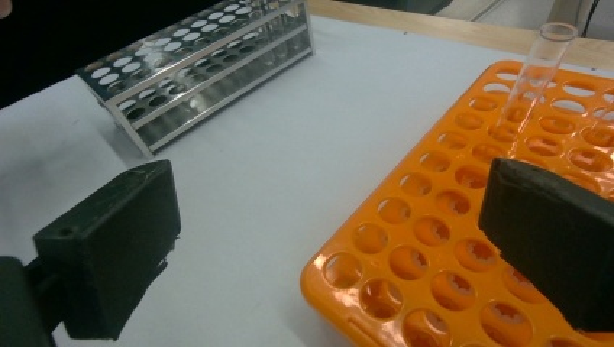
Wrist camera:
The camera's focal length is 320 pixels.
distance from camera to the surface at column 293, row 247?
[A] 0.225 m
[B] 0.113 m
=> A
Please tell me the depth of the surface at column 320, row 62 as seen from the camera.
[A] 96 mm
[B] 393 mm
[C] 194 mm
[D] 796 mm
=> B
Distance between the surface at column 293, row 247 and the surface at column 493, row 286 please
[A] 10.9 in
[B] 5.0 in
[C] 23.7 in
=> B
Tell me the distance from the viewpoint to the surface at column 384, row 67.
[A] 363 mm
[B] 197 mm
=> A
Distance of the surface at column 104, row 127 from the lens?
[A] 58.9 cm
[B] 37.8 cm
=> B
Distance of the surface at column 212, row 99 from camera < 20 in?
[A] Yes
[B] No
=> A
